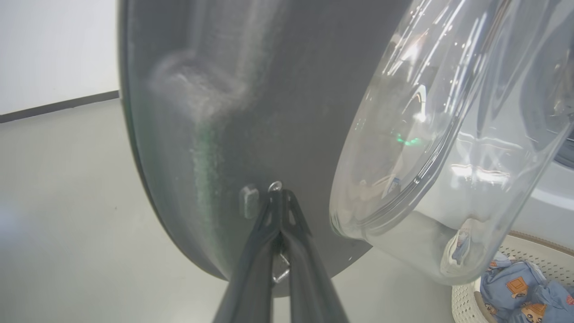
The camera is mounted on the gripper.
**100 cm: is the spot at (369, 270) farther than that from the camera?**
no

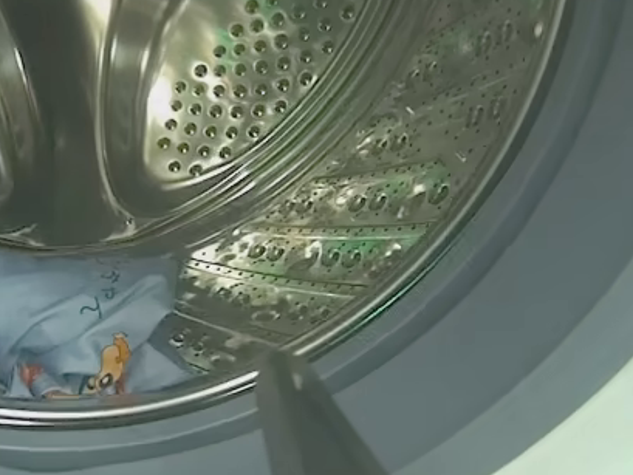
**20 cm: is the spot at (71, 181) farther than that from the camera?**
yes

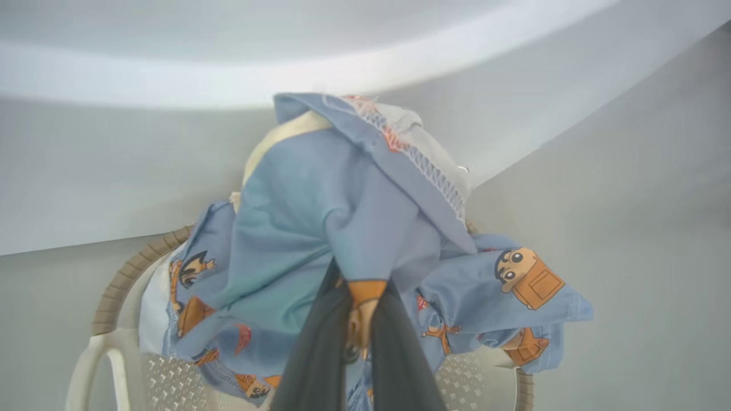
**10 cm: is the washer located at (172, 172) farther than that from the camera?**
yes

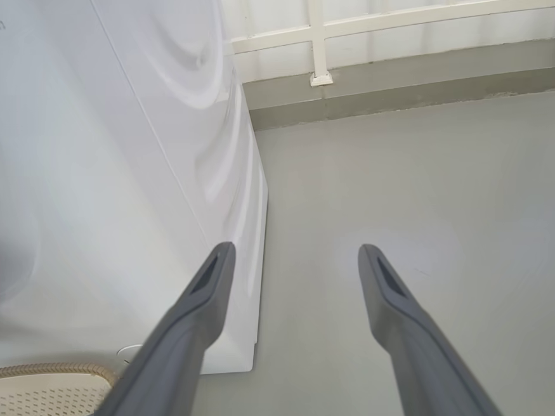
**30 cm: is the white rail located at (318, 30) farther than that from the camera?**
yes

